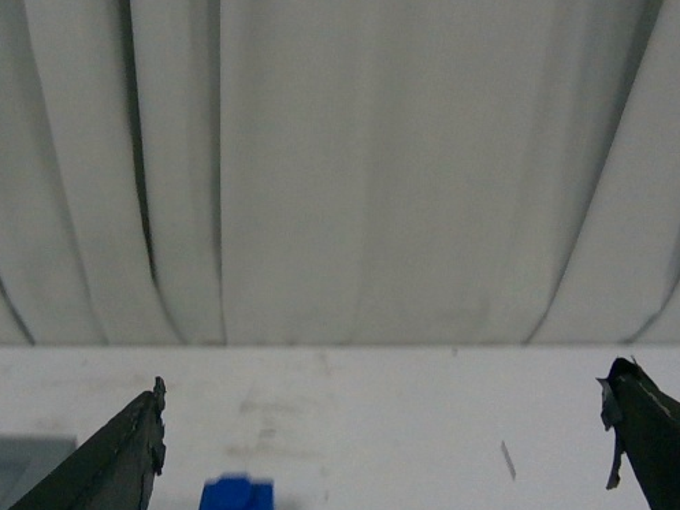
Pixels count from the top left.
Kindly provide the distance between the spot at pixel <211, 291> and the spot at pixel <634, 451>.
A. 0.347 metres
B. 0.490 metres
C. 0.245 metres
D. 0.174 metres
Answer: B
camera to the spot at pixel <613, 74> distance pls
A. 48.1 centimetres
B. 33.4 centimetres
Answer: A
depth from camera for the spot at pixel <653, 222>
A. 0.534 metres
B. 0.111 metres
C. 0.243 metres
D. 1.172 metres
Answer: A
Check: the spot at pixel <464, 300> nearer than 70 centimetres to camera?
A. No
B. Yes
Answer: B
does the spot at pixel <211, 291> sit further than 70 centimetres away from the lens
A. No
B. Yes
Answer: A
